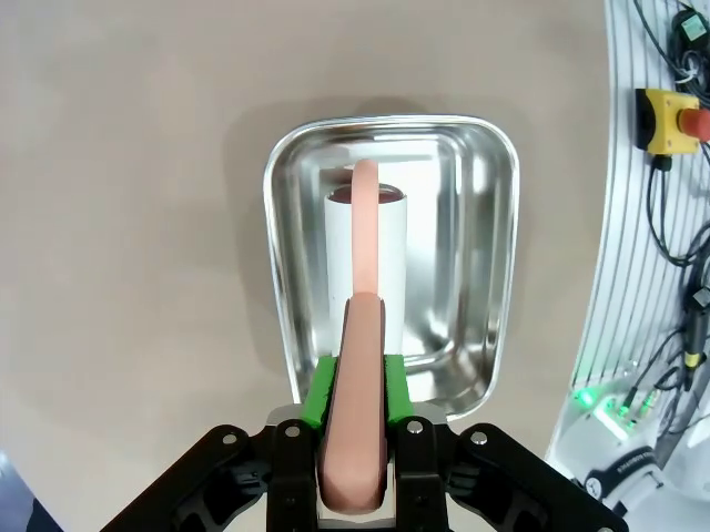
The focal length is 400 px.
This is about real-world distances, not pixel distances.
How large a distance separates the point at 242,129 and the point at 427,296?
6.38 inches

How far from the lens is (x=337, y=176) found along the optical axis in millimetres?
233

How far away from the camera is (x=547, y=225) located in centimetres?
26.7

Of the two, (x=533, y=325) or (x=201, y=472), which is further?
(x=533, y=325)

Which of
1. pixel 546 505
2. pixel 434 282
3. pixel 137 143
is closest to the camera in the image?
pixel 546 505

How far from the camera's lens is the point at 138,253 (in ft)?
0.766

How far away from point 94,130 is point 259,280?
0.145m

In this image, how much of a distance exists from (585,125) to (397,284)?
0.600 ft

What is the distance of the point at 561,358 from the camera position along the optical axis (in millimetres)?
318

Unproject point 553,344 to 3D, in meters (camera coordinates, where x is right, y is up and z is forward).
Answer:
(0.168, -0.061, 0.309)

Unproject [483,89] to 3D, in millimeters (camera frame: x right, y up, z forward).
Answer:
(80, 114, 225)

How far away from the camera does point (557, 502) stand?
7.4 cm

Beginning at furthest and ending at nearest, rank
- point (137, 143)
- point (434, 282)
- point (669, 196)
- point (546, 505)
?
point (669, 196) → point (434, 282) → point (137, 143) → point (546, 505)

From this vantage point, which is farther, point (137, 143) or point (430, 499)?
point (137, 143)

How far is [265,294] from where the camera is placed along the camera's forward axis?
25.7 cm

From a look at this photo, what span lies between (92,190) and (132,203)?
30mm

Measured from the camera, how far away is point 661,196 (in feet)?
1.431

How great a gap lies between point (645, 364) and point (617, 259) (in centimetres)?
24.4

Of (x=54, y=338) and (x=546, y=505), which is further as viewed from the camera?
(x=54, y=338)

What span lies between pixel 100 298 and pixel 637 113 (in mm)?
591

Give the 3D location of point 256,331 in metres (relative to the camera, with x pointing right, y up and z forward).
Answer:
(-0.066, -0.041, 0.266)

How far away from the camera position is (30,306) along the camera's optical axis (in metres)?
0.233

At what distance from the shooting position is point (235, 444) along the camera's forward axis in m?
0.096
